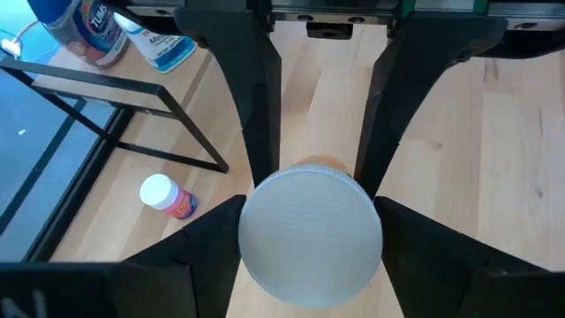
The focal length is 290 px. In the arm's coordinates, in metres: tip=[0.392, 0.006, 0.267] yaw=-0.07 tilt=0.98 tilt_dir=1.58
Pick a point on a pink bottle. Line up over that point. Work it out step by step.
Pink bottle: at (163, 195)
Going straight down, the gripper lands at: (311, 211)
Error right in the picture ≈ -0.170 m
Error up in the picture ≈ 0.108 m
Picture right, in the arm's axes = (cos(yaw), sin(yaw)) = (cos(-0.07), sin(-0.07)) = (0.998, -0.070)
Picture up, in the arm's axes = (-sin(yaw), cos(yaw)) = (0.070, 0.998)
Move = error right · picture right + error up · picture up = -0.170 · (0.998, -0.070) + 0.108 · (0.070, 0.998) = (-0.162, 0.120) m
New position = tip + move = (0.392, 0.006) + (-0.162, 0.120) = (0.230, 0.126) m
Length of the move = √((-0.162)² + 0.120²) = 0.202 m
Lined up before the move (within 0.02 m)? 0.202 ≥ 0.02, so no
